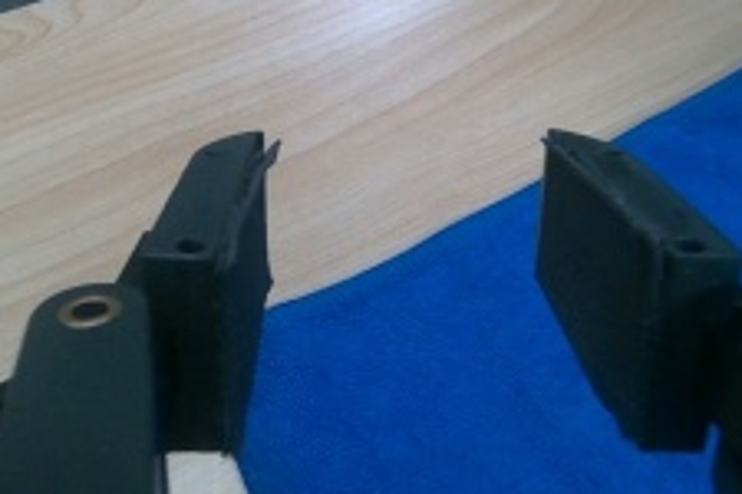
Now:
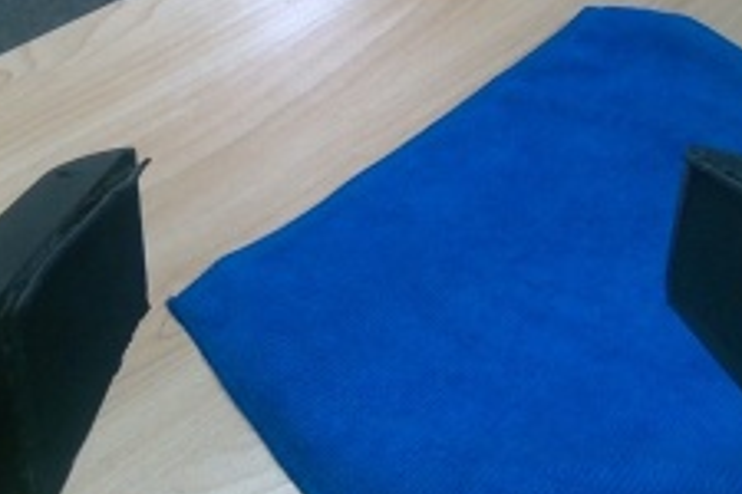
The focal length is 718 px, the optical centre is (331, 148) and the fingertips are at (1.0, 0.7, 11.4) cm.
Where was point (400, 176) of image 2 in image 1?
[514, 231]
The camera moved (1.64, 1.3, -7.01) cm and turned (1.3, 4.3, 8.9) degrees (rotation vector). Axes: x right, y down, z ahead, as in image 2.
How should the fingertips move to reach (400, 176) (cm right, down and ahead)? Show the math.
Same point in image 1: (514, 231)
Lens distortion: small
With the camera's turn undone = (514, 231) rotated by (-1.3, -4.3, -8.9) degrees = (470, 221)
Disparity in x = 470 - 400 = 70 px
Pixels from centre = 470 - 331 = 139 px
Depth = (focal length · move right - pixels from centre · move ahead) / disparity = (718 · 1.64 - 139 · (-7.01)) / 70 = (1177.52 - (-974.39)) / 70 = 2151.91 / 70 = 30.7 cm
Right of the camera = (x - centre x) · depth / focal length = (400 - 331) · 30.7 / 718 = 3.0 cm
Down from the camera = (y - centre y) · depth / focal length = (176 - 148) · 30.7 / 718 = 1.2 cm
Offset = (right, down, depth) - fingertips = (3.0, 1.2, 30.7) - (1.0, 0.7, 11.4) = (2.0, 0.5, 19.3) cm
Is that point where the fingertips would close? no
